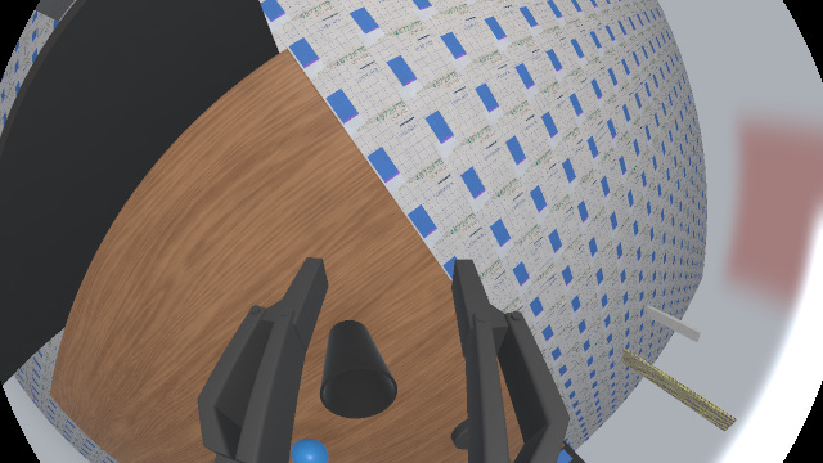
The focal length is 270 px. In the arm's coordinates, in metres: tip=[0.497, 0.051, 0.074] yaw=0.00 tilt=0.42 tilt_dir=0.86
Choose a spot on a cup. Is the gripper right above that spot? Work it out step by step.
Cup: pixel (355, 383)
Going straight down, the gripper lands at: (361, 227)
Gap right in the picture ~ -0.022 m
Gap up in the picture ~ -0.154 m
Picture right, in the arm's axes = (cos(yaw), sin(yaw)) = (cos(0.00), sin(0.00)) = (1.000, 0.000)
Picture up, in the arm's axes = (-sin(yaw), cos(yaw)) = (0.000, 1.000)
Move = gap right * picture right + gap up * picture up = -0.022 * (1.000, 0.000) + (-0.154) * (0.000, 1.000) = (-0.022, -0.154) m
Goal = tip + move = (0.497, 0.051) + (-0.022, -0.154) = (0.475, -0.103) m
Length of the move = sqrt((-0.022)**2 + (-0.154)**2) = 0.156 m
Lined up (within 0.02 m)? 0.156 >= 0.02, so no
